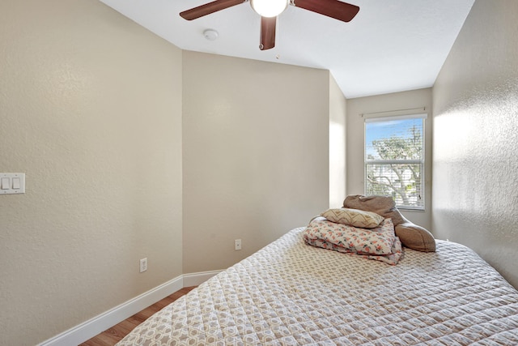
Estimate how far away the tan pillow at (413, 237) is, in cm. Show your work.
Edge pixels: (394, 229), (435, 245)
Physical size ≈ 30.3 cm
Size in pixels = sqrt((435 - 394)^2 + (245 - 229)^2) = 44 px
Focal length ≈ 240 px
Depth = focal length * physical size / size in pixels = 240 * 30.3 / 44 = 165.3 cm
